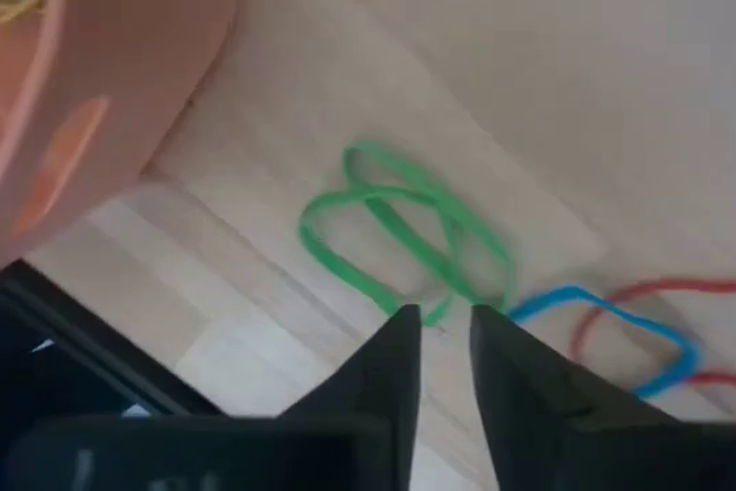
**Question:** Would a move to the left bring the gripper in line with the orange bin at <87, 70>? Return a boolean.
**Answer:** True

